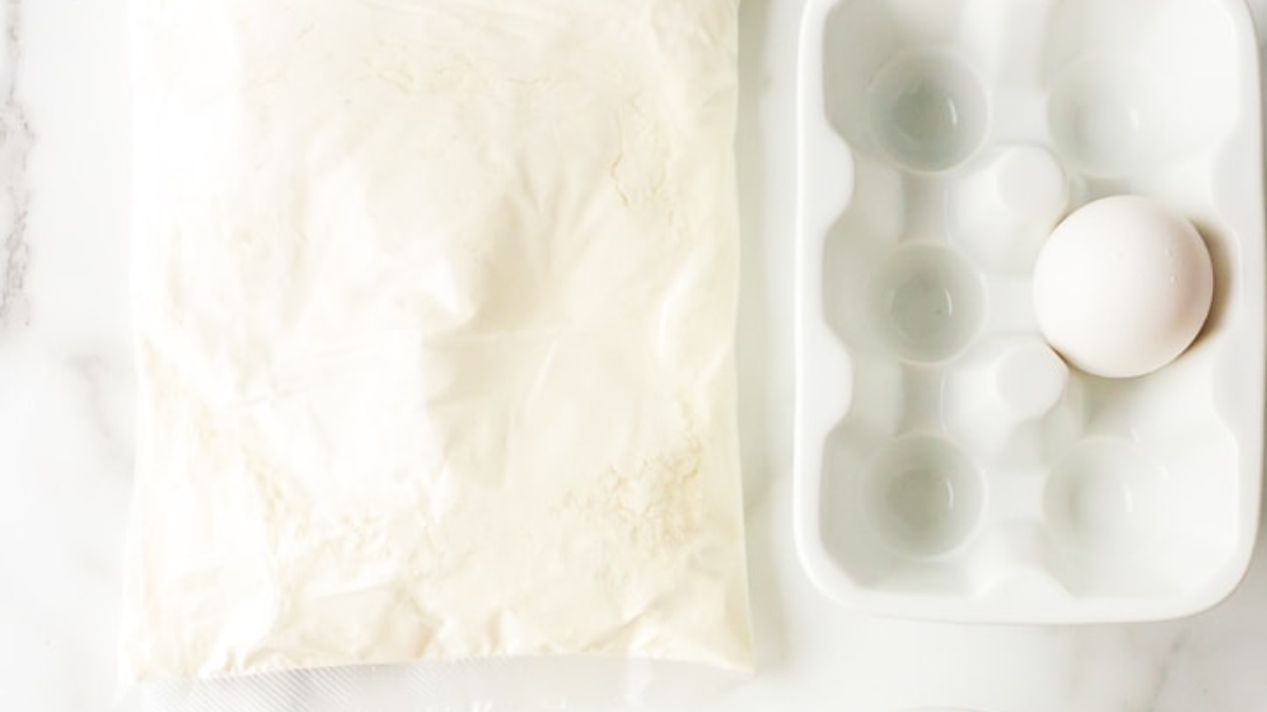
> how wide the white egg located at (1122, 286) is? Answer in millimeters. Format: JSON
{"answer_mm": 41}
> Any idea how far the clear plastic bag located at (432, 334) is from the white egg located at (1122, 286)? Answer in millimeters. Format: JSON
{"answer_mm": 163}
